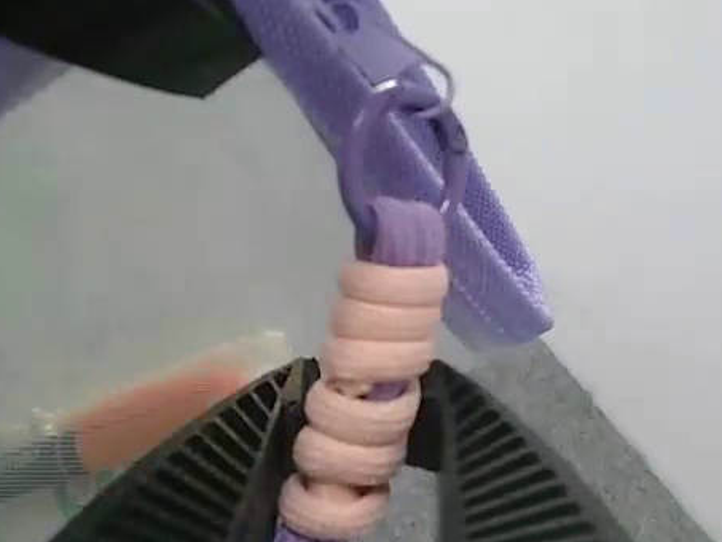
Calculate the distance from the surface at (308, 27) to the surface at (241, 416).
I get 0.058 meters.
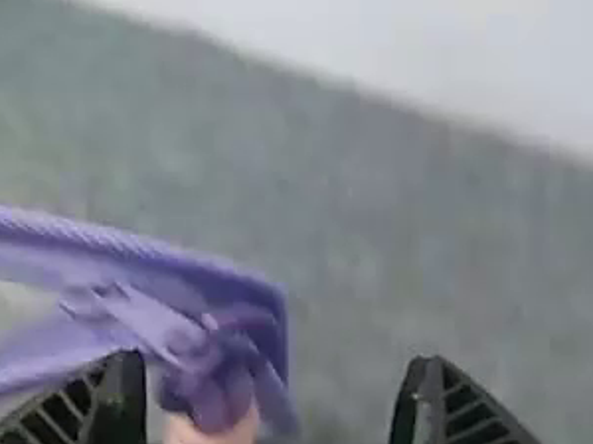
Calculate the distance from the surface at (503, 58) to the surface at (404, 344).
I get 0.200 meters.
